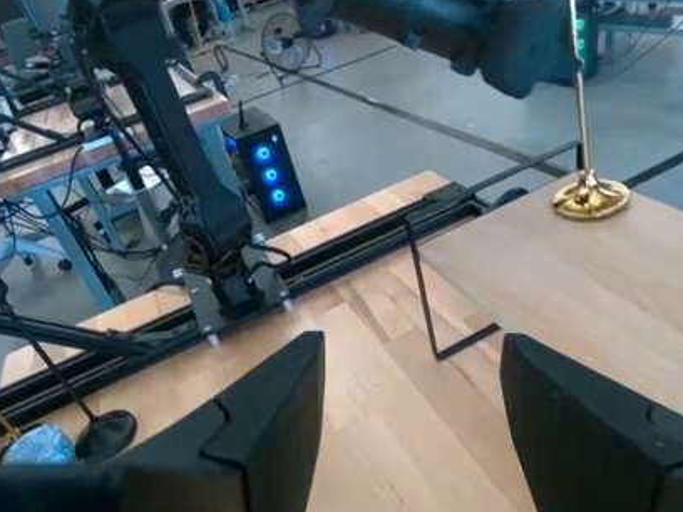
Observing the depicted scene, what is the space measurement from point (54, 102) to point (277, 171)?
1034mm

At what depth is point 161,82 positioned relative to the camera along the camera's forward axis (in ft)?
1.913

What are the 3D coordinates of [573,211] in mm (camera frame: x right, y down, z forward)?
(212, -40, 486)

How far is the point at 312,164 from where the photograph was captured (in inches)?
133.83

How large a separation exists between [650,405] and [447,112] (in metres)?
3.688

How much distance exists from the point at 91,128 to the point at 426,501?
1.733 meters

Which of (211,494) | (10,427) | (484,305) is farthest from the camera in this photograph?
(10,427)

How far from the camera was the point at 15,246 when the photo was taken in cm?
291.4

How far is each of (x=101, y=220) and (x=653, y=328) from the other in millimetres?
2763

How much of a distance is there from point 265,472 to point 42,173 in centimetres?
191.7

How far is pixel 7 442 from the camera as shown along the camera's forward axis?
657 mm

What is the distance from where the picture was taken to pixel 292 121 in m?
4.185

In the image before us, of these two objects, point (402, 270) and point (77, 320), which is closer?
point (402, 270)

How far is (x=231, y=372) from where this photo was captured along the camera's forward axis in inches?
25.95

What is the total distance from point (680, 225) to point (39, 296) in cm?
299.8

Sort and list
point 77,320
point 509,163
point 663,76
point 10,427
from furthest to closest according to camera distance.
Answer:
point 663,76
point 509,163
point 77,320
point 10,427

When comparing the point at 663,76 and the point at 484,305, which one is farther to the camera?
the point at 663,76

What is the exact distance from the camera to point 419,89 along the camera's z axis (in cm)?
411.6

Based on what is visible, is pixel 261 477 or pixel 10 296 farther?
pixel 10 296

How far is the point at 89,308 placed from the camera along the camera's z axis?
2.580 metres

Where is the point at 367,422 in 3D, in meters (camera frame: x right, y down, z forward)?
(0.027, 0.166, 0.536)

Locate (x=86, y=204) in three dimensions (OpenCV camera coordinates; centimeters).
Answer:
(-130.6, -26.1, 284.8)

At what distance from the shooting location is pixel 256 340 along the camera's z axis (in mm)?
700
